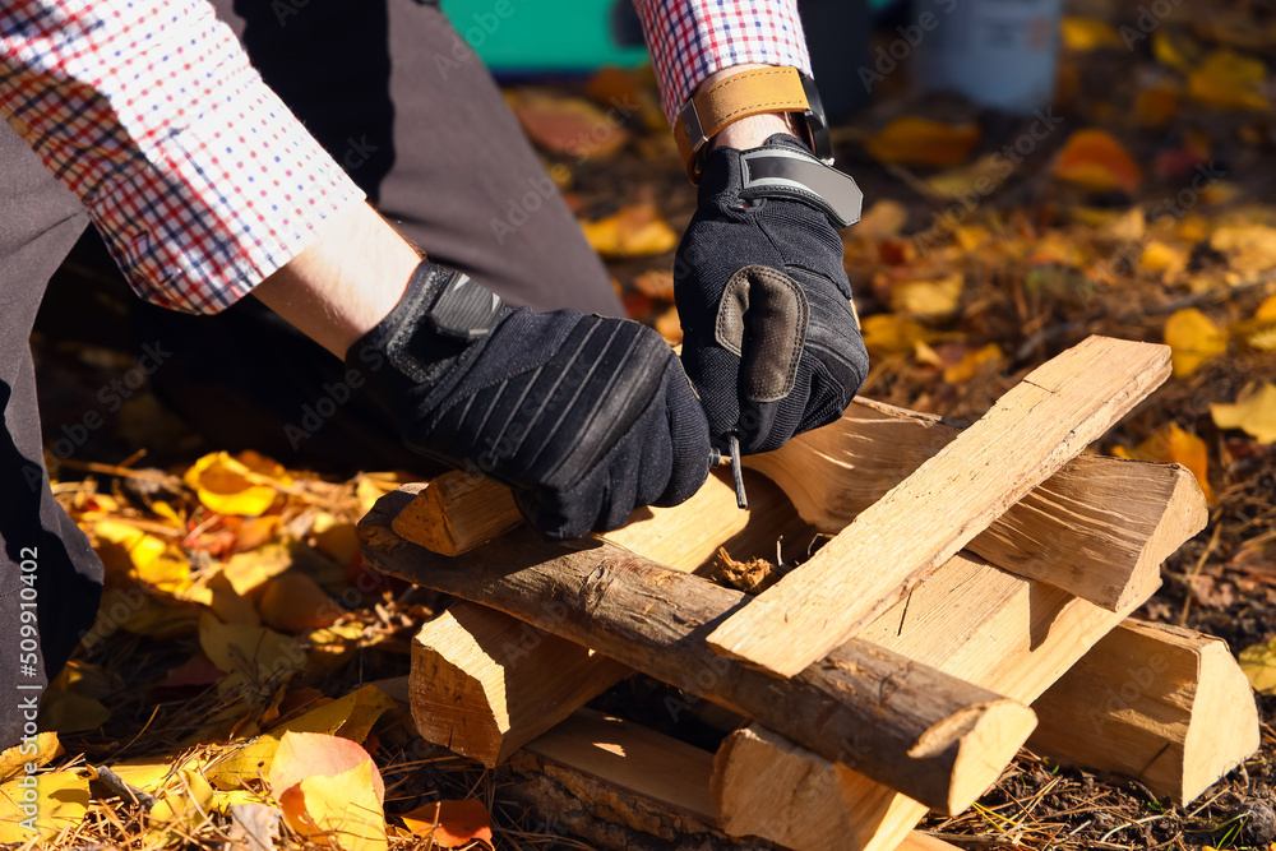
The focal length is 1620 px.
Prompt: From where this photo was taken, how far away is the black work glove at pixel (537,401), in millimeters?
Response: 576 mm

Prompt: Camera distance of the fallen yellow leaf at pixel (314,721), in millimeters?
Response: 684 mm

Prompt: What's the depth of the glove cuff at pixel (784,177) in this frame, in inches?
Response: 27.0 in

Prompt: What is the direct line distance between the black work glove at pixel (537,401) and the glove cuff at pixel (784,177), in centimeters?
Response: 17.6 cm

